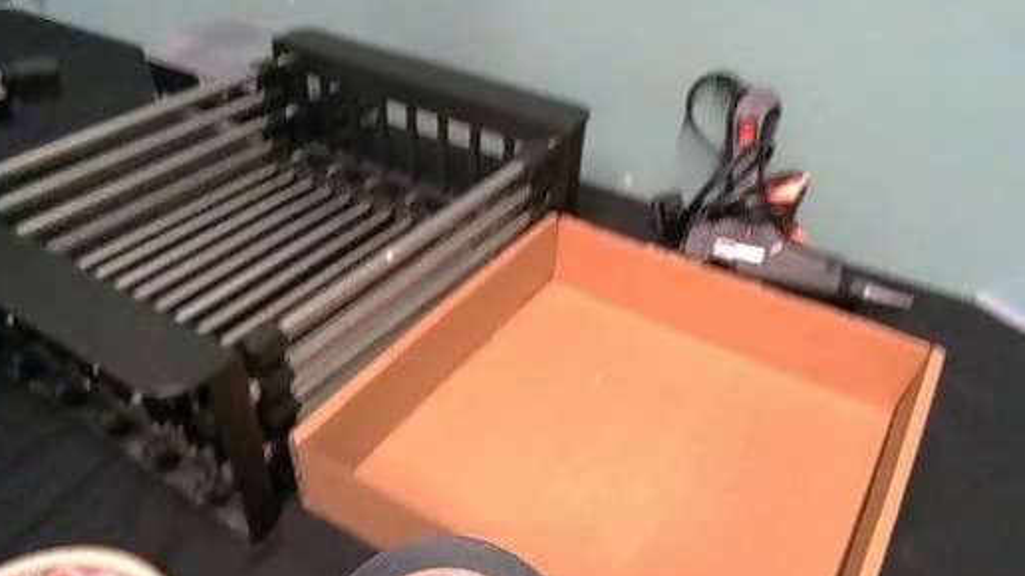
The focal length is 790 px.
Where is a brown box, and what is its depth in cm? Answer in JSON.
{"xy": [686, 439], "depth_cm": 34.8}
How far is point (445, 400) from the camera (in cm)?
36.1
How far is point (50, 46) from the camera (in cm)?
70.3
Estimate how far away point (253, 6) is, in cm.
61.7
